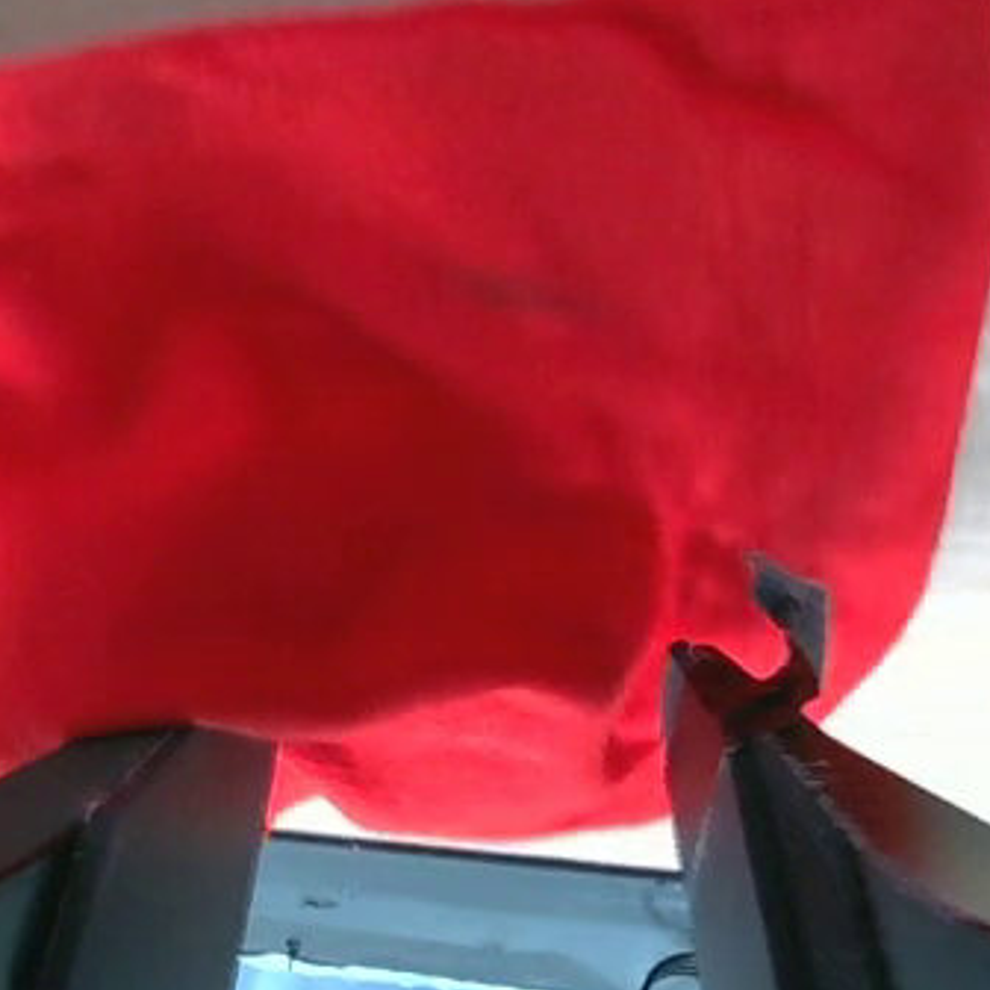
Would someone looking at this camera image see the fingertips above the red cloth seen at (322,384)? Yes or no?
no
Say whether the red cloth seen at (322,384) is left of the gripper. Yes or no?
yes
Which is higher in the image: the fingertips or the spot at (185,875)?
the fingertips
